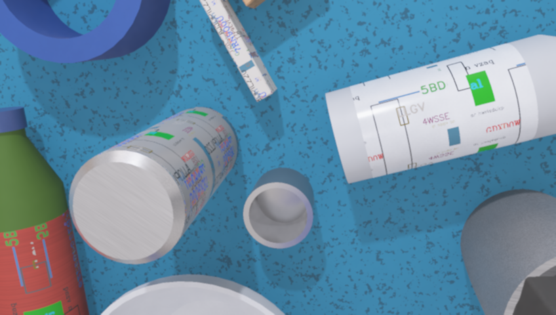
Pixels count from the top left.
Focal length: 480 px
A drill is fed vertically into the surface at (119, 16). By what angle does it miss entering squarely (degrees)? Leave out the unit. 0
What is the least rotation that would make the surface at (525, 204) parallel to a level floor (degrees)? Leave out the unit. 86
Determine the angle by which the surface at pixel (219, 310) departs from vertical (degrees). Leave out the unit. 90
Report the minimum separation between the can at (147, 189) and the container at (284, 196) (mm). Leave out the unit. 19
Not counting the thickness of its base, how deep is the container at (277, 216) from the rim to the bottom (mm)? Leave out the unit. 33
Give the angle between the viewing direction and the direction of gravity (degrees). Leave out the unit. 16
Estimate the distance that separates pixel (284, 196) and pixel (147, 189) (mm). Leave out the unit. 145
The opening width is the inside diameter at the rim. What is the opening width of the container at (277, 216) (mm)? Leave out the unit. 37
